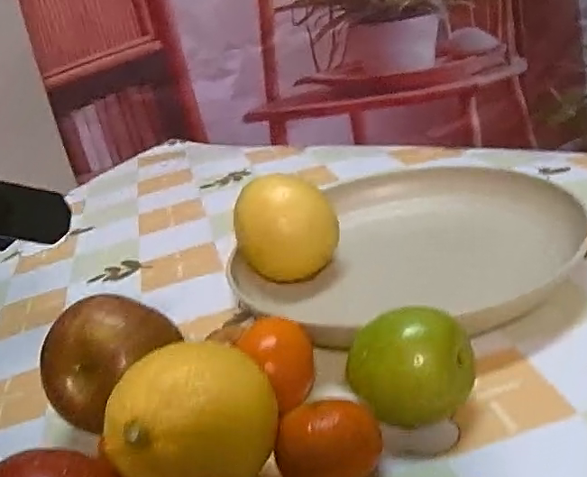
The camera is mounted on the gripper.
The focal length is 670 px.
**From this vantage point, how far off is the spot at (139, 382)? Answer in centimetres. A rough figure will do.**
The estimated depth of the spot at (139, 382) from the camera is 20 centimetres.

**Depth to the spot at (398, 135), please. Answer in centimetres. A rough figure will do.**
The range from the camera to the spot at (398, 135) is 106 centimetres.

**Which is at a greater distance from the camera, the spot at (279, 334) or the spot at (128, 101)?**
Depth comparison of the spot at (279, 334) and the spot at (128, 101): the farther is the spot at (128, 101).

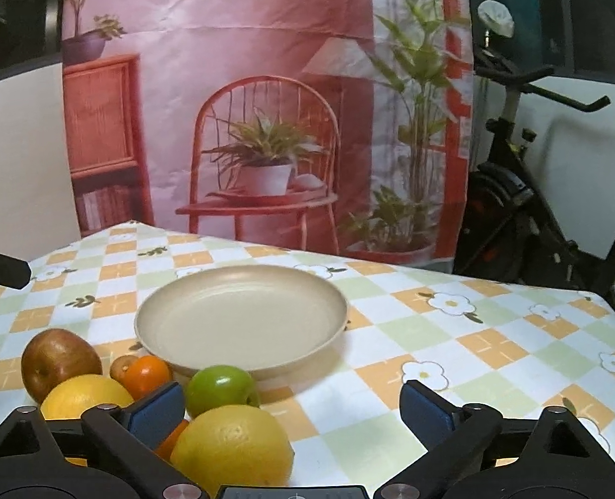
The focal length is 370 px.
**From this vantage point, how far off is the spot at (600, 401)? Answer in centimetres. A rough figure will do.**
The estimated depth of the spot at (600, 401) from the camera is 22 centimetres.

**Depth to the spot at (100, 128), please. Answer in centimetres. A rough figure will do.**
The range from the camera to the spot at (100, 128) is 80 centimetres.

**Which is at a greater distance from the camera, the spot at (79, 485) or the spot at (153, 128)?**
Depth comparison of the spot at (79, 485) and the spot at (153, 128): the farther is the spot at (153, 128).

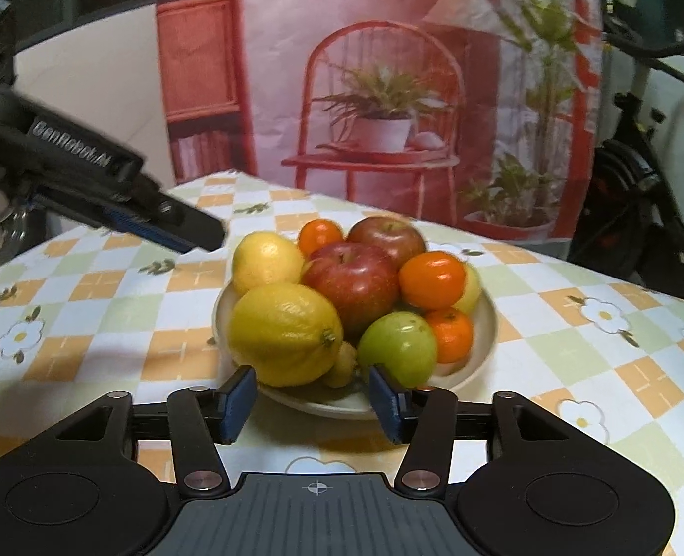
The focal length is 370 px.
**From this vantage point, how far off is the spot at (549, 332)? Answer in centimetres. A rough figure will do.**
The estimated depth of the spot at (549, 332) from the camera is 26 centimetres.

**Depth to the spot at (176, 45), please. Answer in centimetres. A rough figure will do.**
The range from the camera to the spot at (176, 45) is 66 centimetres.

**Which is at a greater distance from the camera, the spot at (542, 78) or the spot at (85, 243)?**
Depth comparison of the spot at (542, 78) and the spot at (85, 243): the farther is the spot at (542, 78).

